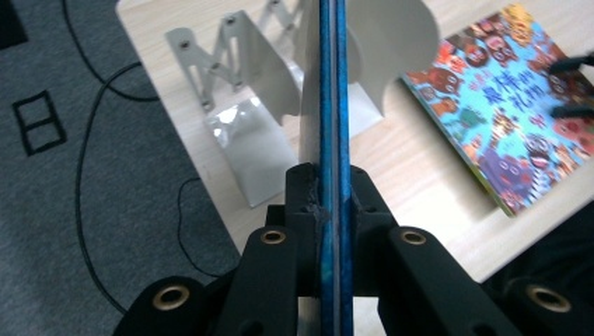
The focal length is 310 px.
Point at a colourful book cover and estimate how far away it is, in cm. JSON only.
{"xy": [488, 91], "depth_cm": 44.0}
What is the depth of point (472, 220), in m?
0.420
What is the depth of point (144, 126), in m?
1.038
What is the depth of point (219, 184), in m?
0.393
